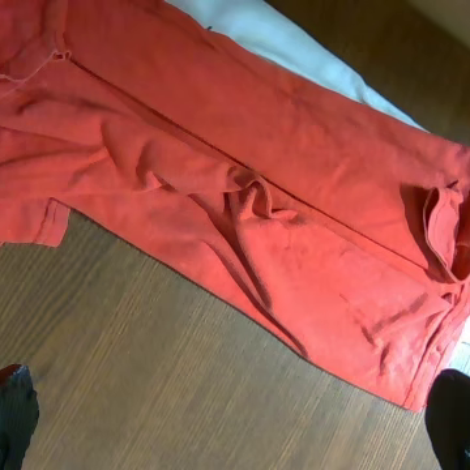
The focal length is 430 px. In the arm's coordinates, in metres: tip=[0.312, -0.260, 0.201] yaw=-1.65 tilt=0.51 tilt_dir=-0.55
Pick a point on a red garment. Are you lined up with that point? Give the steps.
Red garment: at (33, 109)
Going straight down, the gripper lands at: (158, 287)
Offset right in the picture ~ -0.082 m
Offset up in the picture ~ 0.118 m
Picture right, in the arm's axes = (cos(yaw), sin(yaw)) = (cos(-1.65), sin(-1.65)) = (-0.079, -0.997)
Picture up, in the arm's axes = (-sin(yaw), cos(yaw)) = (0.997, -0.079)
Move = offset right * picture right + offset up * picture up = -0.082 * (-0.079, -0.997) + 0.118 * (0.997, -0.079) = (0.124, 0.072) m
New position = tip + move = (0.312, -0.260) + (0.124, 0.072) = (0.436, -0.188) m
Distance to move = sqrt(0.124**2 + 0.072**2) = 0.143 m
Lined up (within 0.02 m)? 0.143 >= 0.02, so no
